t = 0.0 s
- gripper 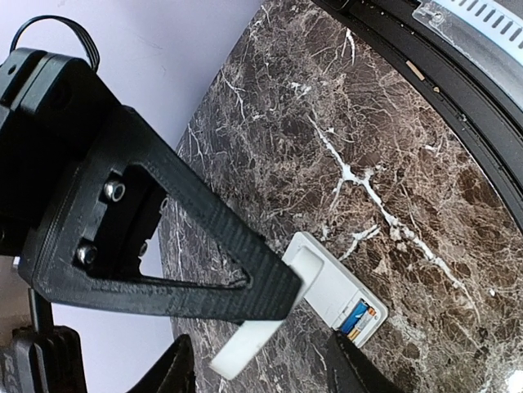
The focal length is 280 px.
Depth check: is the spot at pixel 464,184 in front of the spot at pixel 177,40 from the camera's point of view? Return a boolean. True
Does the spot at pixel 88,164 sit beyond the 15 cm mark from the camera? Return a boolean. False
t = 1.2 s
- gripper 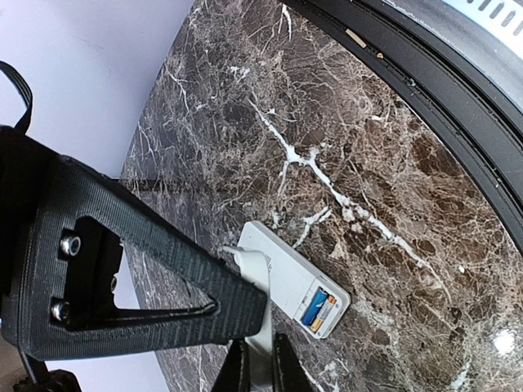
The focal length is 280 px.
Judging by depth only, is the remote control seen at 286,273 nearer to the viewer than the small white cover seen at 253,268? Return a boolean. False
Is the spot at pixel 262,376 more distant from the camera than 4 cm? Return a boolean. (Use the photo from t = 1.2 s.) True
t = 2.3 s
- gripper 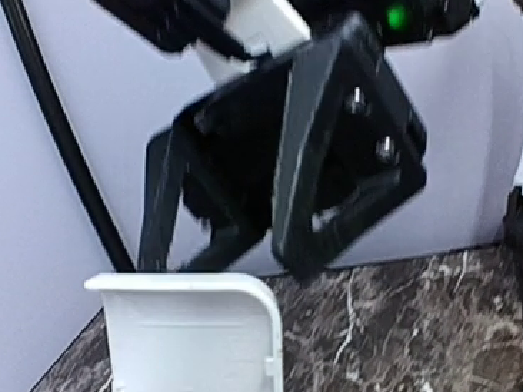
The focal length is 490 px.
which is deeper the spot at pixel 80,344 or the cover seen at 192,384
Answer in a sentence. The more distant is the spot at pixel 80,344.
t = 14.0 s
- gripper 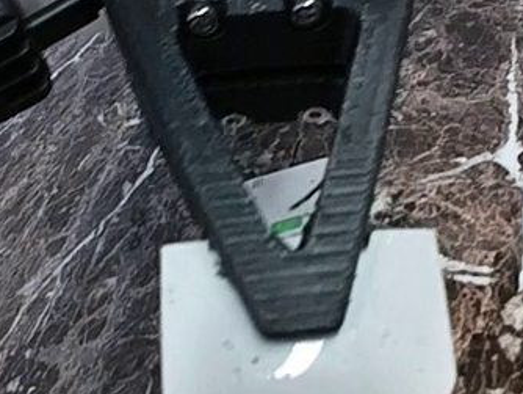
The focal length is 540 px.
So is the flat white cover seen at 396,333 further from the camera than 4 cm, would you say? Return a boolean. True
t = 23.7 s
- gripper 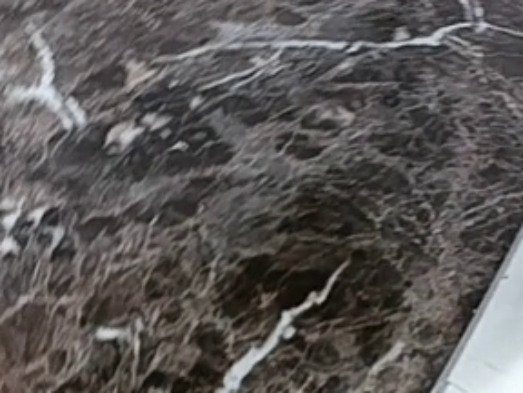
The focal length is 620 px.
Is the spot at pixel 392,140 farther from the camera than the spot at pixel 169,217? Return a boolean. True
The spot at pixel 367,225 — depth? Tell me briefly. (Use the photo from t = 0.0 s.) Roughly 25.7 cm.
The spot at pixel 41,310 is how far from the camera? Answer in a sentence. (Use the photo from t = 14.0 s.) That's 29.4 cm.
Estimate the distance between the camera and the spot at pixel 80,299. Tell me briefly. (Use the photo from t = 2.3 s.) About 88.0 cm from the camera.
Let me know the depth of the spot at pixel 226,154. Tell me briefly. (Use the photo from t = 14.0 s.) Estimated at 9.6 cm.
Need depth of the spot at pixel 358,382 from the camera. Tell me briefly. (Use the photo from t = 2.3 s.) Approximately 51.5 cm.
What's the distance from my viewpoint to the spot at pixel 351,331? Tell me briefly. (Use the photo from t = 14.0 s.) 9.2 cm, roughly.
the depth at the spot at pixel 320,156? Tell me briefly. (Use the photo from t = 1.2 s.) 24.8 cm, roughly.
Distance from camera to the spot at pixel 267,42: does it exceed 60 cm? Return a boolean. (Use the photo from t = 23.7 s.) False
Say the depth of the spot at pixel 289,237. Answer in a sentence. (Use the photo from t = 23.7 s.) The spot at pixel 289,237 sits about 22.5 cm away.
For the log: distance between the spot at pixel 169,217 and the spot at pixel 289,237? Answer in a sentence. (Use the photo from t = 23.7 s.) The distance is about 4.4 cm.
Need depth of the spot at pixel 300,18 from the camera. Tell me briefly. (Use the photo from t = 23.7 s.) 30.2 cm.
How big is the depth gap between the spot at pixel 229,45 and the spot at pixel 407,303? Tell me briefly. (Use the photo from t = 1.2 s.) Just about 17.3 cm.
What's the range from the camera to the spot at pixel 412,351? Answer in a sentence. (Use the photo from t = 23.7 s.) The depth is 20.6 cm.
